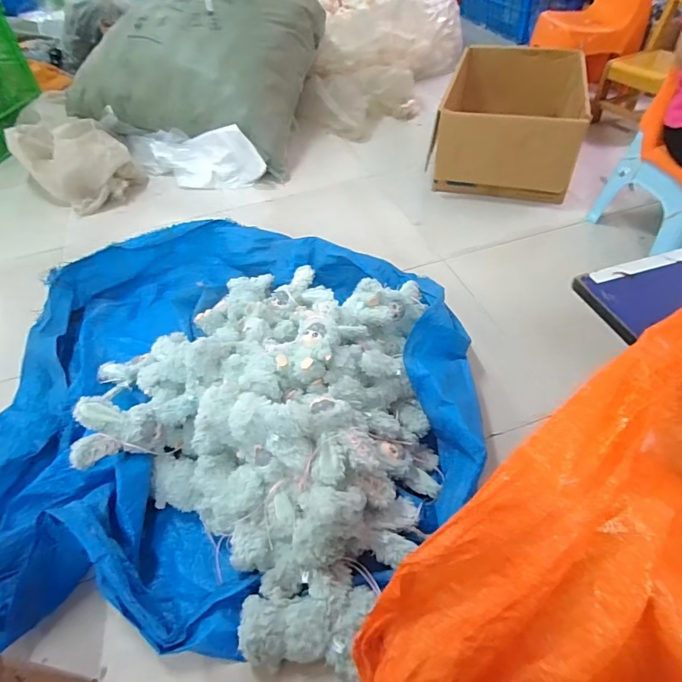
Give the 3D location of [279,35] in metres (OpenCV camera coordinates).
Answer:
(-0.241, -1.195, 1.724)

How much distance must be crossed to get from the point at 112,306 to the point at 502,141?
1.315 metres

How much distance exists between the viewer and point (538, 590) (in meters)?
0.310

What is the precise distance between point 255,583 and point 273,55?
1821mm

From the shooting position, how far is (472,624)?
32.0cm

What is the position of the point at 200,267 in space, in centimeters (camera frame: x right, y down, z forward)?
(-43.8, -23.0, 137.7)

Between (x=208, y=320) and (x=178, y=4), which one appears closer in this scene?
(x=208, y=320)

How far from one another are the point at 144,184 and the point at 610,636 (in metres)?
1.997

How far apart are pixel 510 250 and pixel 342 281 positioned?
0.671 meters

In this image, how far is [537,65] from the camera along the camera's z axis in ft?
5.480

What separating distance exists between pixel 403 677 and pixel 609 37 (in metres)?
2.250

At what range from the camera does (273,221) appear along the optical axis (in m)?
1.671

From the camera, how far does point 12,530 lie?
0.825m

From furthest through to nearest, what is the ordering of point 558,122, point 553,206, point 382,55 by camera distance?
point 382,55 > point 553,206 > point 558,122

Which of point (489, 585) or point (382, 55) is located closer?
point (489, 585)

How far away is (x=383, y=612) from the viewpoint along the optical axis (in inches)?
14.53

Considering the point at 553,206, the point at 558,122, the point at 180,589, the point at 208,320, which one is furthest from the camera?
the point at 553,206

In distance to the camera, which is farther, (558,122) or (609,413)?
(558,122)

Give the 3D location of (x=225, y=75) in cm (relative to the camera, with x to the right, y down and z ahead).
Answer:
(-40.2, -92.6, 153.8)

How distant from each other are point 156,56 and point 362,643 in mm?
1926

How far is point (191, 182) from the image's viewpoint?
177.2 centimetres

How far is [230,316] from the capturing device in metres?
1.133

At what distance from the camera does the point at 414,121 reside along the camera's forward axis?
201.7 centimetres
